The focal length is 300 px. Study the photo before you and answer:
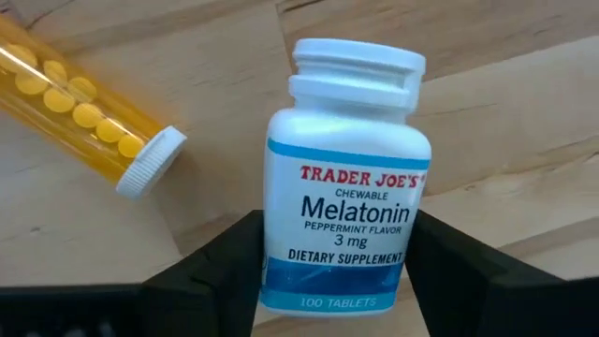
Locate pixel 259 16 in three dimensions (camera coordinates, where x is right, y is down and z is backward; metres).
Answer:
(-0.015, -0.052, -0.102)

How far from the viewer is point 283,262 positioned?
0.086 meters

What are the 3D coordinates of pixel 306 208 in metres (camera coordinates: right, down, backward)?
(0.000, 0.010, -0.082)

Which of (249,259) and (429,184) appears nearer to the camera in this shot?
(249,259)

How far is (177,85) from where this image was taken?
0.343ft

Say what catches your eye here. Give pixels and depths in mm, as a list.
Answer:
- orange vial (80,116): 94 mm
- white melatonin bottle (345,178): 80 mm

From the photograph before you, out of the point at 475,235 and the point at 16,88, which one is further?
the point at 475,235

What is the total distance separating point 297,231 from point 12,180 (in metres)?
0.104

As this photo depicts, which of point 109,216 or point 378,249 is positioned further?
point 109,216

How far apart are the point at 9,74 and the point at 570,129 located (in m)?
0.210

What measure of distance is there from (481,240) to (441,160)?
0.159 feet

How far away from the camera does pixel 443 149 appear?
12.7cm

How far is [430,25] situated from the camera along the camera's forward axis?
0.111 metres

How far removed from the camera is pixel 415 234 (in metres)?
0.089

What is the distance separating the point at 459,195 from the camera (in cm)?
13.4

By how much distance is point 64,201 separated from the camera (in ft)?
0.361

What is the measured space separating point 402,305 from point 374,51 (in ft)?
0.407

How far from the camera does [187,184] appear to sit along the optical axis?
11.5cm
